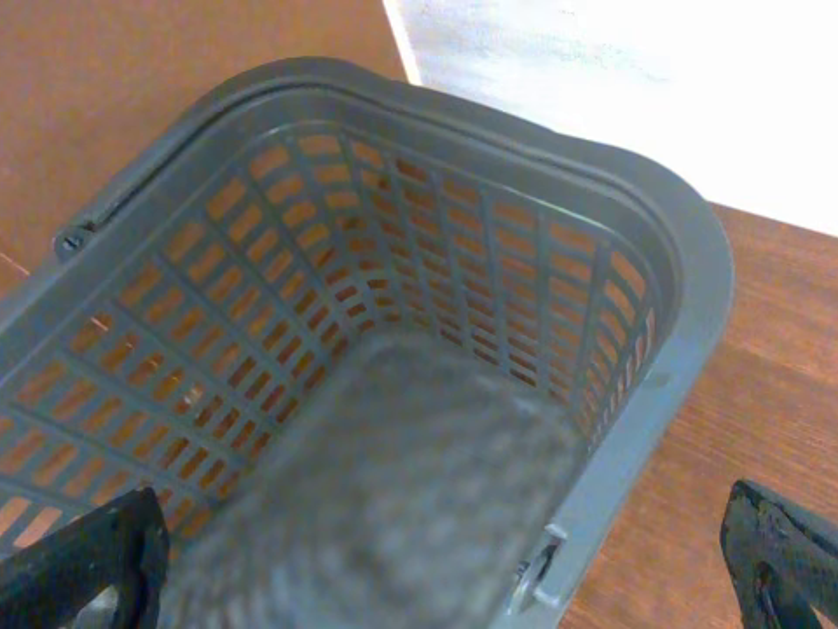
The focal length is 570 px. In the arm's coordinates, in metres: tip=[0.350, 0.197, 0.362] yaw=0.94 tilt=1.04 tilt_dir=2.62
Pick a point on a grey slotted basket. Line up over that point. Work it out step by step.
Grey slotted basket: pixel (667, 200)
Spot straight below the gripper: (504, 589)
Error right in the image: about 0.075 m
Error up in the image: about 0.143 m
Image right, in the arm's axes = (cos(yaw), sin(yaw)) = (cos(0.94), sin(0.94)) = (0.590, 0.808)
Image up, in the arm's axes = (-sin(yaw), cos(yaw)) = (-0.808, 0.590)
Move = error right * image right + error up * image up = 0.075 * (0.590, 0.808) + 0.143 * (-0.808, 0.590) = (-0.071, 0.145) m
New position = tip + move = (0.350, 0.197) + (-0.071, 0.145) = (0.279, 0.342) m
Distance to move = sqrt((-0.071)^2 + 0.145^2) = 0.161 m
Already lined up (within 0.02 m)? 0.161 >= 0.02, so no
